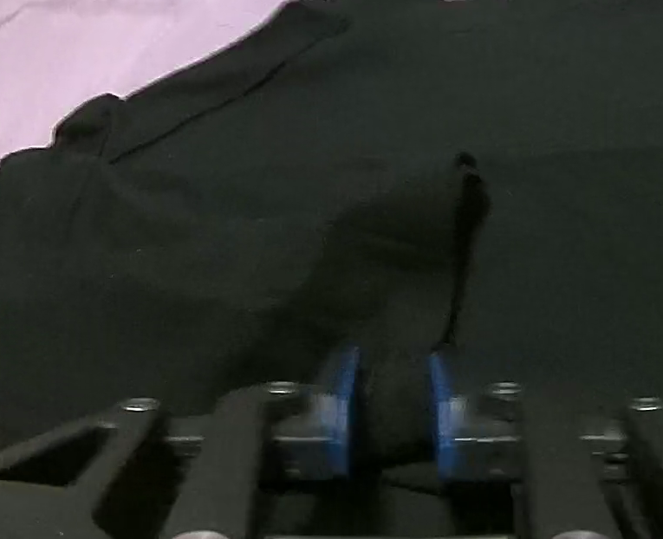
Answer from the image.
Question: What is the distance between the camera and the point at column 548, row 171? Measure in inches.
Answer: Estimated at 7.2 in.

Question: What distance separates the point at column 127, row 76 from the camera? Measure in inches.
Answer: The depth is 13.7 in.

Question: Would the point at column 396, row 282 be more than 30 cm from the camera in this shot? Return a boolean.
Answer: False

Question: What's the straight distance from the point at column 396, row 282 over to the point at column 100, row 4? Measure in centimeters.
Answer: Roughly 41.2 cm.

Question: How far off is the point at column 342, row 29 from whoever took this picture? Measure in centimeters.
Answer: 26.6 cm from the camera.

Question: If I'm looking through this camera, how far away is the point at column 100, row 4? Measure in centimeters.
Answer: 45.9 cm from the camera.

